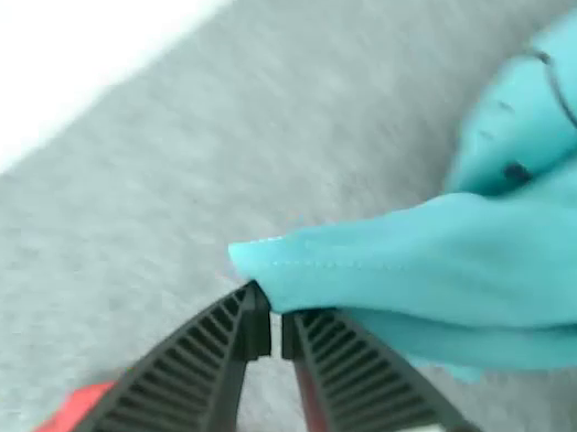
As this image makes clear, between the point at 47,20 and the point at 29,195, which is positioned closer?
the point at 47,20

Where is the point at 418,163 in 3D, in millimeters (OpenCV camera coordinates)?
(94, -38, 355)

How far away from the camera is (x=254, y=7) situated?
44.5 centimetres

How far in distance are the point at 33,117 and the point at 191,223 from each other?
0.620 ft

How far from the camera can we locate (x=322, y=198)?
374 mm

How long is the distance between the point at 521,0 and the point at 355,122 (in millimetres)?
148

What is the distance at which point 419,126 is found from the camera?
36.2cm

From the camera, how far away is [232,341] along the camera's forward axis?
4.20 inches

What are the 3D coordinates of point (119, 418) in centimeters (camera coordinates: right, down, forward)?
(-2.8, 3.4, 8.5)

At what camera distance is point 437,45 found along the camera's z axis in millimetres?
374

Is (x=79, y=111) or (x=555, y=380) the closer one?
(x=555, y=380)

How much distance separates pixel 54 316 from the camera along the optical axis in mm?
431

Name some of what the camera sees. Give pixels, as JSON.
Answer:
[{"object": "red cloth", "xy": [72, 412]}]

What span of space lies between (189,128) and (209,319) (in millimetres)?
346

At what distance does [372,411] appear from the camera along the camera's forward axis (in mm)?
86

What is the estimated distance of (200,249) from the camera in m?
0.40

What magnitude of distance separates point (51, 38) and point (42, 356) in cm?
26.3

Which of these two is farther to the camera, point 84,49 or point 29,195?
point 29,195
